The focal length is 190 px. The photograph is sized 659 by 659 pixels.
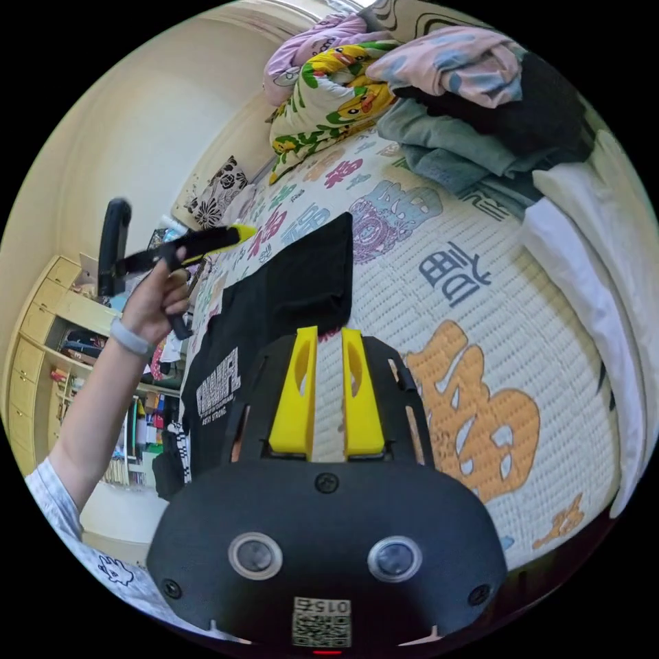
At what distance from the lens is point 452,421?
0.453 feet

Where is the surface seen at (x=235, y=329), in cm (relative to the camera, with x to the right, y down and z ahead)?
(-25.0, -1.0, 47.2)

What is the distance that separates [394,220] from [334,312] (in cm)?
16.7

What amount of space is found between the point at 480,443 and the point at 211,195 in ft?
6.750

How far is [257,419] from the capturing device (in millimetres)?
66

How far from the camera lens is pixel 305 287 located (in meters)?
0.320

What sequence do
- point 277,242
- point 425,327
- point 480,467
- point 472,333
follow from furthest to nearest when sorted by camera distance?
point 277,242
point 425,327
point 472,333
point 480,467

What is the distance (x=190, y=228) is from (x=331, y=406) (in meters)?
2.364

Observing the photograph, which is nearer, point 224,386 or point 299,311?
point 299,311

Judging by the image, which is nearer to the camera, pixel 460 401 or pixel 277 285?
pixel 460 401

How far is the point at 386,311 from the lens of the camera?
0.708 ft

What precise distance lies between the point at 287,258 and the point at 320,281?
0.145 m

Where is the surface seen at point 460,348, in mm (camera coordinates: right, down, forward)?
(120, 14, 154)

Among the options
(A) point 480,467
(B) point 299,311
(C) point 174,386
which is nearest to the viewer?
(A) point 480,467

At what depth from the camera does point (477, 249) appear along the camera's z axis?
0.543ft

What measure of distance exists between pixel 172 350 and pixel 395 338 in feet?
5.615

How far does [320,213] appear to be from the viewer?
39.5 cm

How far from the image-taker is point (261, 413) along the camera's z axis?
6.9 cm

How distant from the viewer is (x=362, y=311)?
23.7 cm

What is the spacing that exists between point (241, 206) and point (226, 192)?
1.123 feet

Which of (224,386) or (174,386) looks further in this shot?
(174,386)

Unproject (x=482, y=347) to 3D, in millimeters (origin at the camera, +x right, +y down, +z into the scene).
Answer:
(137, 13, 142)

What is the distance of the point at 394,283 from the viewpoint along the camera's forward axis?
22.0 centimetres
